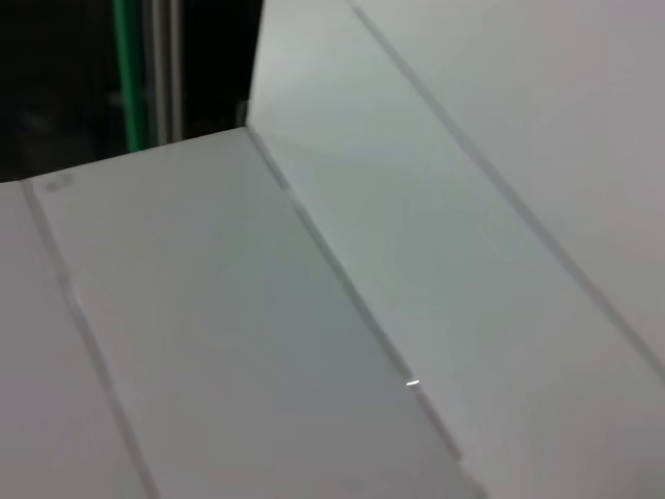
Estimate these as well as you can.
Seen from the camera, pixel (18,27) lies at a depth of 279.5 cm.
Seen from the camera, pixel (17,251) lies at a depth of 98.9 cm.
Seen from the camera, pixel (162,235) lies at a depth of 106.0 cm.
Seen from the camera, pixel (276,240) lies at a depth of 110.1 cm.
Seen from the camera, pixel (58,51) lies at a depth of 293.9 cm.
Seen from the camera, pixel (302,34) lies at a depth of 94.1 cm.
